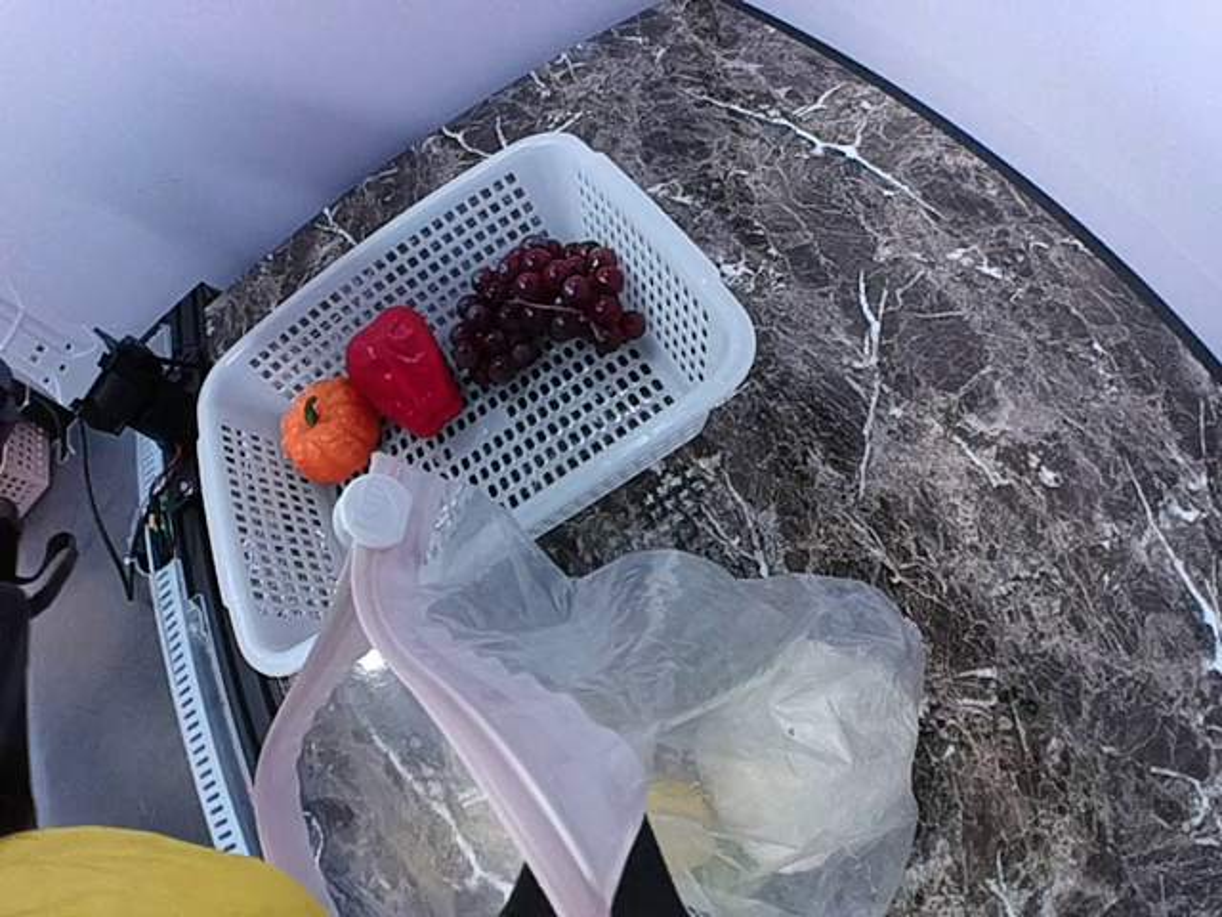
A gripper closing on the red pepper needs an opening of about 6.1 cm.
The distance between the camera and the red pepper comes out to 43.7 cm.
